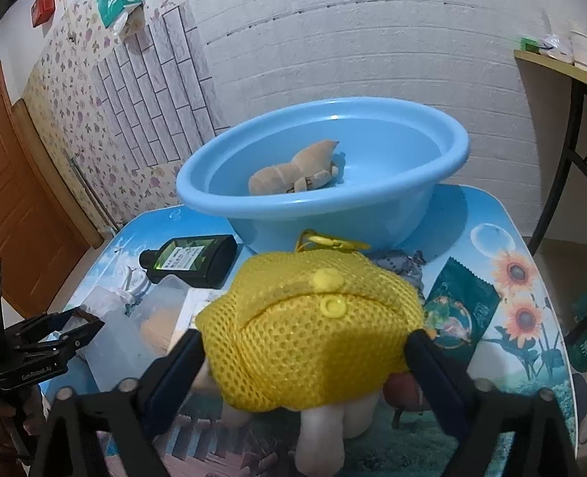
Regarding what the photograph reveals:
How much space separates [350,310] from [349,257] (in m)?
0.029

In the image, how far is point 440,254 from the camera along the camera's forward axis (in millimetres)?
195

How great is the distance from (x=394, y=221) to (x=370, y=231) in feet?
0.063

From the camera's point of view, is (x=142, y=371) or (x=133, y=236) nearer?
(x=142, y=371)

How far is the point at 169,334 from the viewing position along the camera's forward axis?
0.564 ft

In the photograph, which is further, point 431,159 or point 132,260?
point 132,260

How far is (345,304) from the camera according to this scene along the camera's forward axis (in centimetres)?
9.1

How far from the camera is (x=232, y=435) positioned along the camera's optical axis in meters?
0.123

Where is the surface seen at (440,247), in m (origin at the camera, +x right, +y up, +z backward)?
(0.129, -0.006, -0.200)

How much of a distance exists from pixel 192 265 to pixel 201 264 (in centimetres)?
1.1

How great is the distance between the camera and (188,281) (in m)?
0.220

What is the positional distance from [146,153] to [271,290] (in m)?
1.179

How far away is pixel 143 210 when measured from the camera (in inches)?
50.37

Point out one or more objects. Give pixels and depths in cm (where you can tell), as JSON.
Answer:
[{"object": "yellow mesh pouch", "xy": [308, 331]}, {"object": "tan plush toy", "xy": [296, 171], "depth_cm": 28.2}, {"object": "shelf", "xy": [581, 83]}, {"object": "blue basin", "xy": [382, 163], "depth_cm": 28.2}, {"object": "green sachet", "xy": [460, 306], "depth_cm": 14.2}]

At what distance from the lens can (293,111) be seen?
0.307 m

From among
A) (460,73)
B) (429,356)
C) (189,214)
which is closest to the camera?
(429,356)

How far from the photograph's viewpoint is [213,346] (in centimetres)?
9.3

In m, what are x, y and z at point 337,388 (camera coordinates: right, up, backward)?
(0.016, -0.055, -0.083)
